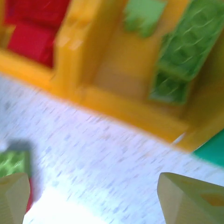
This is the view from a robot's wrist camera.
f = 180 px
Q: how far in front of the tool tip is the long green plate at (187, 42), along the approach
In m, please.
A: The long green plate at (187, 42) is 0.089 m ahead.
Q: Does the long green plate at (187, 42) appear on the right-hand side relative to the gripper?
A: Yes.
